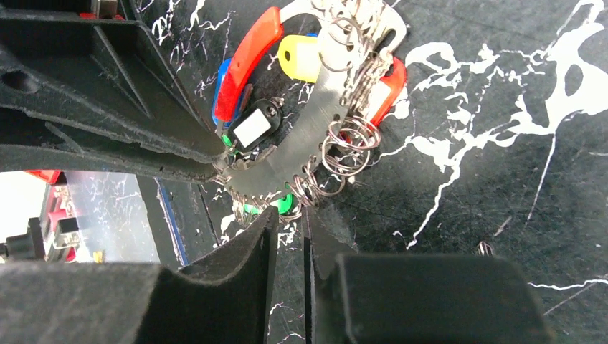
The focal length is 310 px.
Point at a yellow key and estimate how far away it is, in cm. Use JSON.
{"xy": [298, 49], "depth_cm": 15.8}
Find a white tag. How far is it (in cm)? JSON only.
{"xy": [252, 128], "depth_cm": 20.4}
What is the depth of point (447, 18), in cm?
12.4
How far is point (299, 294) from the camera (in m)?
0.198
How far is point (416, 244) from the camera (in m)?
0.143
